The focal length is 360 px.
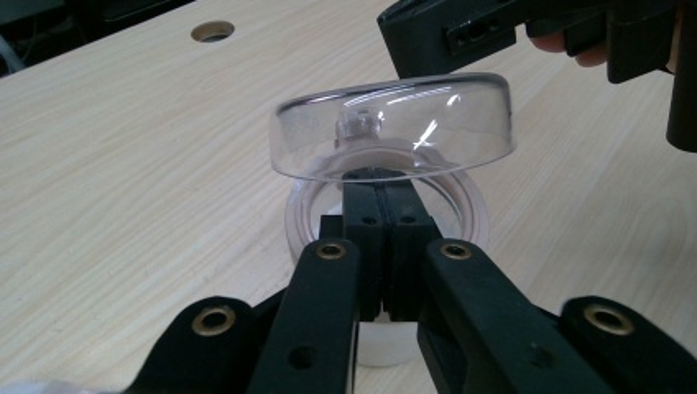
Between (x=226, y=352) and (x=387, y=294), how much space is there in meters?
0.044

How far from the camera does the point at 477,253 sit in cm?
7.6

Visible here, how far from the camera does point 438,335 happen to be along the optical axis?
7.3cm

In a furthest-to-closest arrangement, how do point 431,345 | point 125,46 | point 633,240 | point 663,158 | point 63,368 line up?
point 125,46, point 663,158, point 633,240, point 63,368, point 431,345

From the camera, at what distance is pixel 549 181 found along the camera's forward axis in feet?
0.877

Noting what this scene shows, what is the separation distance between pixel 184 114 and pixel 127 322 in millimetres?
187

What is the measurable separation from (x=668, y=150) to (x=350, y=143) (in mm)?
317

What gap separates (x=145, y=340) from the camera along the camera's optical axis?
0.659 feet

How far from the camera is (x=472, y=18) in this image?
117mm

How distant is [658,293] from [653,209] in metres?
0.069

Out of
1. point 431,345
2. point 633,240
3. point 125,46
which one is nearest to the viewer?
point 431,345

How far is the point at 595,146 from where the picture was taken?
11.38 inches

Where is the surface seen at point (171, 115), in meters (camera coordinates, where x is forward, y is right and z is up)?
(0.319, -0.159, 0.073)

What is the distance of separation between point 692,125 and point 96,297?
31.8cm

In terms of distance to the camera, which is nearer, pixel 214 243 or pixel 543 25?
pixel 543 25

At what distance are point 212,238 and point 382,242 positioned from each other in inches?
7.38

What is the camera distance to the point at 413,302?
8.4cm

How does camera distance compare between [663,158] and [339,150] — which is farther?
[663,158]

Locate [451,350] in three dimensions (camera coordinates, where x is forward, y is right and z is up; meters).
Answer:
(0.069, 0.020, -0.030)

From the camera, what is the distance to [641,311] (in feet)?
0.678

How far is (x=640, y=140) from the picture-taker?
0.293 metres

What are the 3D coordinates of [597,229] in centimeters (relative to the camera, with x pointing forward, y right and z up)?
(24.2, 17.0, -2.2)
